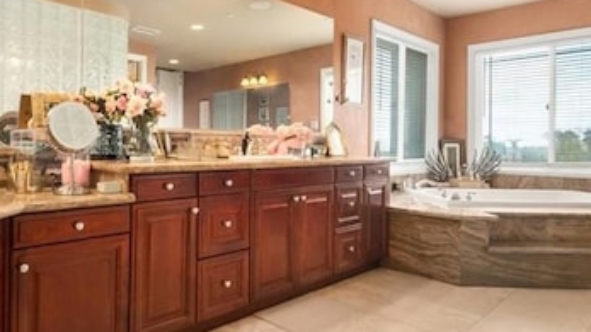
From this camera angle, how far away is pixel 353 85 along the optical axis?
4052mm

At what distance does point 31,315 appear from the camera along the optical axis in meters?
1.52

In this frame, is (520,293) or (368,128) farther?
(368,128)

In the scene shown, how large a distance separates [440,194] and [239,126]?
211 centimetres

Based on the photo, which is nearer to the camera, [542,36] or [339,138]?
[339,138]

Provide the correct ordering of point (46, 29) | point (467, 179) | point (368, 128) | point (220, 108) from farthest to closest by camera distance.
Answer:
point (467, 179)
point (368, 128)
point (220, 108)
point (46, 29)

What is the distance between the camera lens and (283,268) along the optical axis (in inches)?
107

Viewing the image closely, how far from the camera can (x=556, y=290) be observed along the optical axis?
3368 millimetres

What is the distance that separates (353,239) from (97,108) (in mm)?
2045

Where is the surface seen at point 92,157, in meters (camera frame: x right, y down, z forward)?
(-1.02, -0.04, 2.06)

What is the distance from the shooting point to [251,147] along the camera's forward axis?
3204 mm

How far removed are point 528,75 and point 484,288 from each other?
2.86 metres

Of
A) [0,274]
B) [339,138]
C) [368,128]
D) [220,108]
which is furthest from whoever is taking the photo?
[368,128]

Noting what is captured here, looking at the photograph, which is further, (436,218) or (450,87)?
(450,87)

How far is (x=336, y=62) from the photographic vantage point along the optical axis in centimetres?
385

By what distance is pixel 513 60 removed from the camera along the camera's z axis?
5.25 metres

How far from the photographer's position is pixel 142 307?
1.92 metres

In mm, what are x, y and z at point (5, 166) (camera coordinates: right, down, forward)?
(-1370, 2, 1886)

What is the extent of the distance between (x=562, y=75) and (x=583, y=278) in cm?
246

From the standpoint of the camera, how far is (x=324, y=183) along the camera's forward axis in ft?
9.88

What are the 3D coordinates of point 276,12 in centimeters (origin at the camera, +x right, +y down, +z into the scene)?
(-16, -116, 328)

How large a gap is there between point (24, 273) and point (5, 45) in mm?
1112

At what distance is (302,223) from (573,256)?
1.95 m
